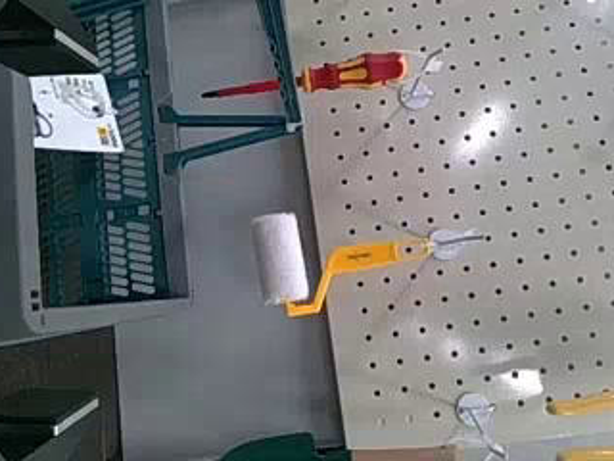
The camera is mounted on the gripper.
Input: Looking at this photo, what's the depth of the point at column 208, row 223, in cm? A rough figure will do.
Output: Roughly 51cm
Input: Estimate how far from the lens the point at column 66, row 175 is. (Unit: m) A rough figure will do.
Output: Roughly 0.36m
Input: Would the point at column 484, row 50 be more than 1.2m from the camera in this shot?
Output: No
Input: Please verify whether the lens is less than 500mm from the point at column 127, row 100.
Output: Yes
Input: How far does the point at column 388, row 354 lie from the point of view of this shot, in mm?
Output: Roughly 443mm
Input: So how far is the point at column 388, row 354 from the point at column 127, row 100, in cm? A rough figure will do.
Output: Roughly 36cm
